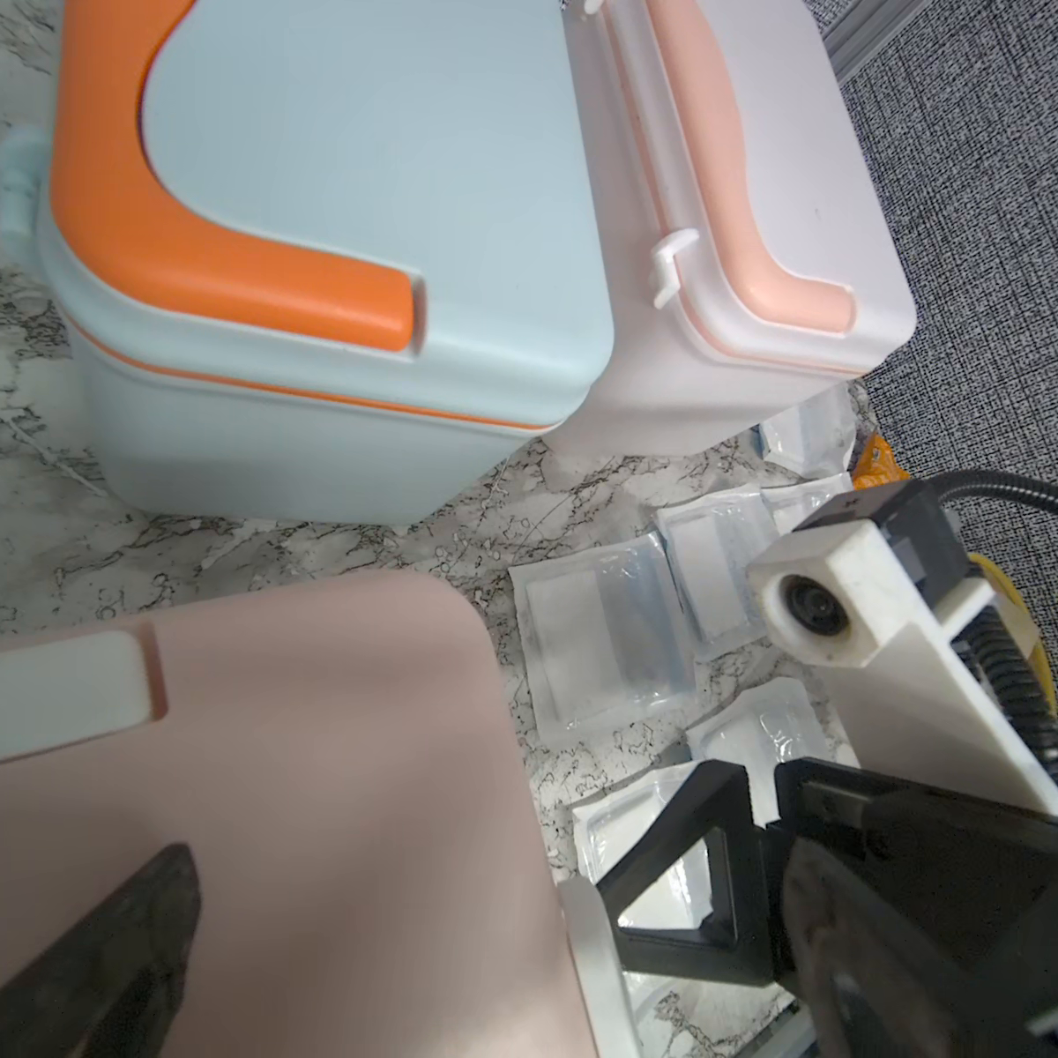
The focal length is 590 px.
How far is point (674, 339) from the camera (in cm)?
26.0
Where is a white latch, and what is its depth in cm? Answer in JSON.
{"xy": [666, 280], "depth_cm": 25.0}
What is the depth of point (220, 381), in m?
0.147
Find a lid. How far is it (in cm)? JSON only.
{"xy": [314, 178], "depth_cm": 14.1}
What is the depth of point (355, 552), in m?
0.284
